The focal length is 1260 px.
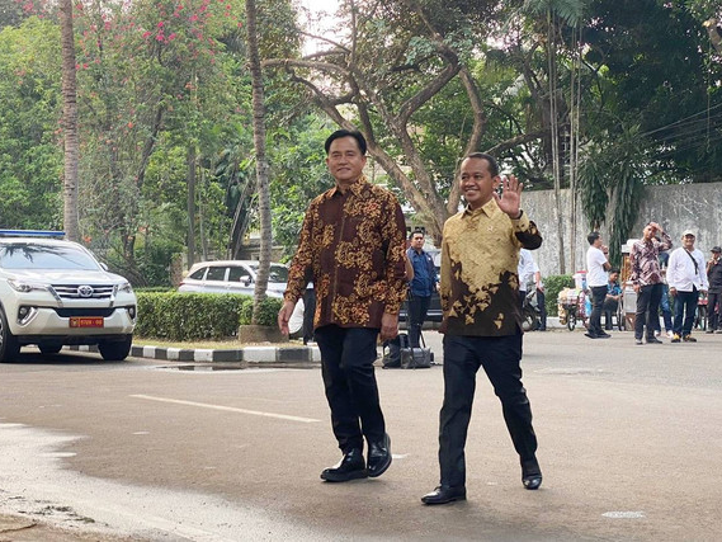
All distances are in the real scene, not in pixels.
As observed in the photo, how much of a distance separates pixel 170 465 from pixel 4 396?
4.98 meters

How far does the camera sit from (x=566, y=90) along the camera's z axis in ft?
117

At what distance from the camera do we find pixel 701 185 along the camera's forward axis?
32.8 meters

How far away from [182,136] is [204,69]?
76.7 inches

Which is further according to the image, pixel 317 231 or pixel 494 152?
pixel 494 152

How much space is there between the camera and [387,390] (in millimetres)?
12389

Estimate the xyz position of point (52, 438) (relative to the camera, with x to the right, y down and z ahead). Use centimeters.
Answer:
(-217, 118, 890)

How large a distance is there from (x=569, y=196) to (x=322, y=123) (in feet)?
39.9

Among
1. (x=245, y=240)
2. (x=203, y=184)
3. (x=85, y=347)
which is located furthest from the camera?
(x=245, y=240)

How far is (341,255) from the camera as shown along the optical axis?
699 centimetres

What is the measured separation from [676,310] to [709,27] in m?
10.8

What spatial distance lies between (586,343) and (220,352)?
636 cm

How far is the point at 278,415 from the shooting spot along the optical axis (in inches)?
397

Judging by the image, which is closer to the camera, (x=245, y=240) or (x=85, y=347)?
(x=85, y=347)

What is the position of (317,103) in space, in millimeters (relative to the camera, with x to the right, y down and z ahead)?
(-1178, -4575, 34508)

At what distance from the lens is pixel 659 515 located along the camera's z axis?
5.91m

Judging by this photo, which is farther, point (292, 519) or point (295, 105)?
point (295, 105)

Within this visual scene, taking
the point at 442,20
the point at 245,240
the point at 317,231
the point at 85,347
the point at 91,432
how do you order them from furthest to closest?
the point at 245,240 → the point at 442,20 → the point at 85,347 → the point at 91,432 → the point at 317,231

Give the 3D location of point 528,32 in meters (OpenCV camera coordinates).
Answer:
(4.52, -6.43, 34.03)

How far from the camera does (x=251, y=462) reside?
7.65 meters

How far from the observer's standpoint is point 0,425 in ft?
31.7

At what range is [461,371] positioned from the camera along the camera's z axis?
6.52 m

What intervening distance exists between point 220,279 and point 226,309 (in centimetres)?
660
